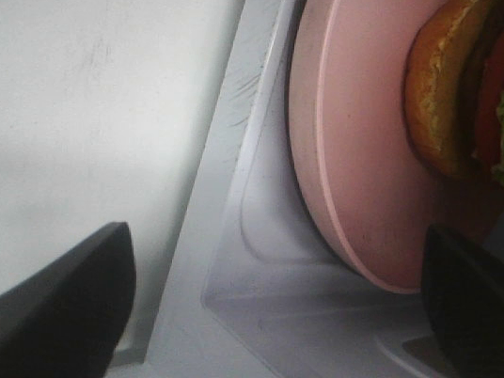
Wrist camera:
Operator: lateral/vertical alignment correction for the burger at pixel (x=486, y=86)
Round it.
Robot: right: 11 centimetres and up: 1 centimetre
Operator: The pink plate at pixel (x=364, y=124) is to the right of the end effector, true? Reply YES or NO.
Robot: YES
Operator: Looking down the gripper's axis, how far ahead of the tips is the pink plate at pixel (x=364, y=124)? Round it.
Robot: 13 centimetres
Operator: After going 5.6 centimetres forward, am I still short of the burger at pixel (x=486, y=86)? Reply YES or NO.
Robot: YES
